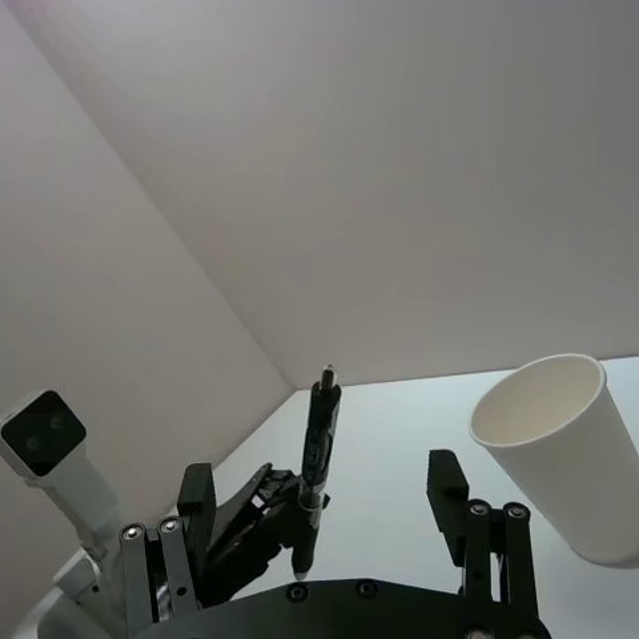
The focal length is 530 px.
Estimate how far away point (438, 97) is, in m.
0.455
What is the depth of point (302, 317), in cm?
84.7
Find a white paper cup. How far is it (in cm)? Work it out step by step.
Pixel: (609, 518)
Endpoints: (533, 502), (622, 422)
Apparent size = √((622 - 533)² + (502 - 422)²) = 120 px
Physical size ≈ 7.2 cm
Depth = focal length × physical size / apparent size = 530 × 7.2 / 120 = 31.8 cm
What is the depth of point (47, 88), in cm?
84.0
